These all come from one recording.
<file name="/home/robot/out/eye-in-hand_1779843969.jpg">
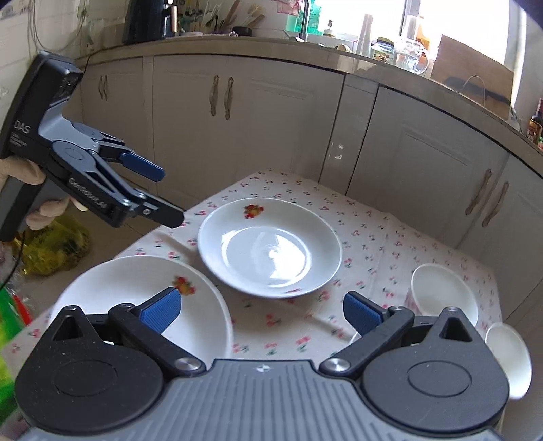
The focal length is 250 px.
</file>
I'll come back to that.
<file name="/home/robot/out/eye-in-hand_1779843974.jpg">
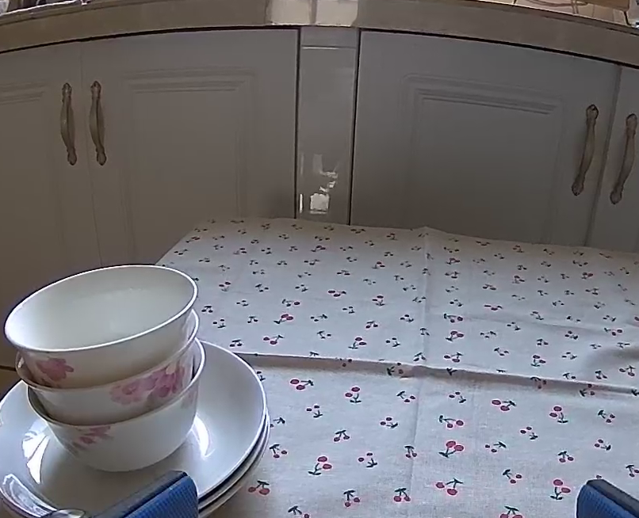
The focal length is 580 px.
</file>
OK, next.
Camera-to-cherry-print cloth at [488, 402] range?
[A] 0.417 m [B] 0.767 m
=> [A]
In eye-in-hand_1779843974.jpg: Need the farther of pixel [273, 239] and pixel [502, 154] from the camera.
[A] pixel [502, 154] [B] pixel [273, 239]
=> [A]
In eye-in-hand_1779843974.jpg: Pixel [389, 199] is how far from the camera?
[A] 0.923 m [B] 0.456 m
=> [A]
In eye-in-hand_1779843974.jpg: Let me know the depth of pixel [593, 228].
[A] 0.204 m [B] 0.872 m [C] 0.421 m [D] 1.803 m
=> [B]
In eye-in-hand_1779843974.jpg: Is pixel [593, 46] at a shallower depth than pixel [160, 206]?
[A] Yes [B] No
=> [A]
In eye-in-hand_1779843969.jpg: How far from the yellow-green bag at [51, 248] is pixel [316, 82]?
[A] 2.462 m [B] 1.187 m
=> [B]
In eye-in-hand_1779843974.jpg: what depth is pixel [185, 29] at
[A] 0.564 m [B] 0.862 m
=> [B]
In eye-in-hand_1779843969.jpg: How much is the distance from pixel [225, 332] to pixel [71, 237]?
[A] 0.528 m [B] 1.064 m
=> [B]
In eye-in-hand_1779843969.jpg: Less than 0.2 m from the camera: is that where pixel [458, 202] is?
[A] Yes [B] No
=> [B]
